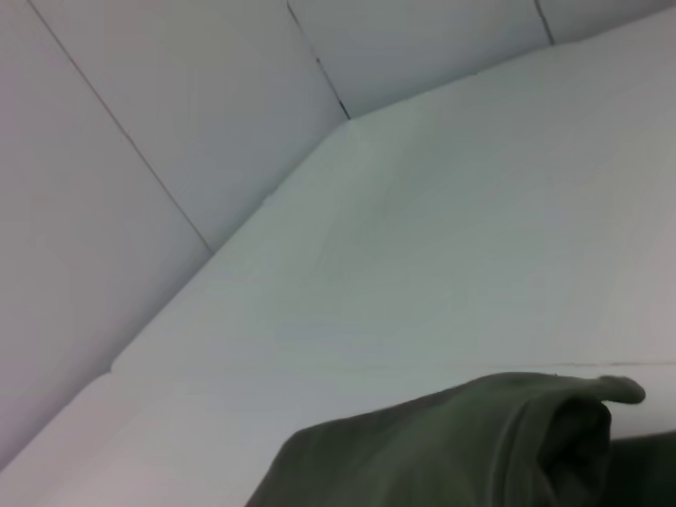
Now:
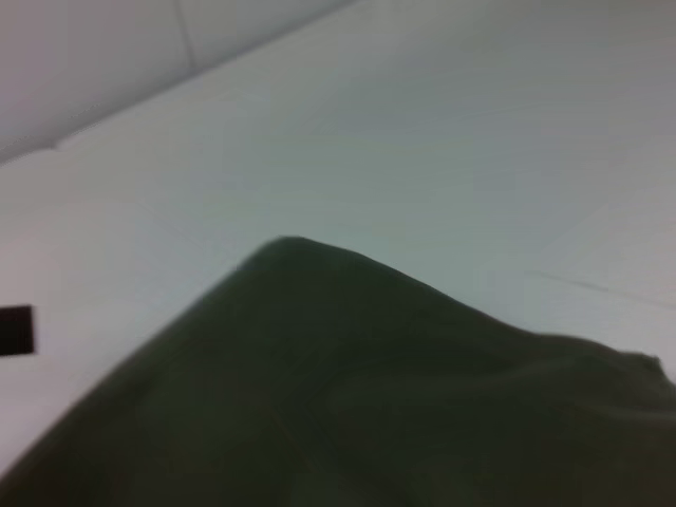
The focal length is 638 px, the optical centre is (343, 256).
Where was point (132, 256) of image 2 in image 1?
[203, 462]
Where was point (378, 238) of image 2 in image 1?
[418, 371]
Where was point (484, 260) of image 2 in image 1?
[521, 364]
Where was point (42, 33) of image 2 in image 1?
[71, 273]
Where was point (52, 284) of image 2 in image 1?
out of view
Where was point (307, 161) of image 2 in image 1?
[333, 309]
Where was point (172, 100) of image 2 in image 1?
[200, 286]
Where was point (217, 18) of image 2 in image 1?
[216, 198]
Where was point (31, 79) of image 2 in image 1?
[73, 316]
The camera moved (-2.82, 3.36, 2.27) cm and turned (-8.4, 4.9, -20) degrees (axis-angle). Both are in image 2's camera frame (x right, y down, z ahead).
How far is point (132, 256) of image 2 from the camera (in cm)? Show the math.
In image 1: (203, 462)
Lens distortion: small
Corrected for the turn = (203, 462) rotated by (8.4, -4.9, 20) degrees = (104, 300)
Disparity in y = 300 - 256 = 44 px
Pixels from centre = 300 - 256 = 44 px
Depth = (focal length · move down - pixels from centre · move ahead) / disparity = (638 · 3.36 - 44 · 2.27) / 44 = (2143.68 - 99.88) / 44 = 2043.8 / 44 = 46.4 cm
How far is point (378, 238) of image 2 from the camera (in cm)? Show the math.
In image 1: (418, 371)
Lens distortion: small
Corrected for the turn = (418, 371) rotated by (8.4, -4.9, 20) degrees = (336, 287)
Disparity in y = 287 - 238 = 49 px
Pixels from centre = 287 - 256 = 31 px
Depth = (focal length · move down - pixels from centre · move ahead) / disparity = (638 · 3.36 - 31 · 2.27) / 49 = (2143.68 - 70.37) / 49 = 2073.31 / 49 = 42.3 cm
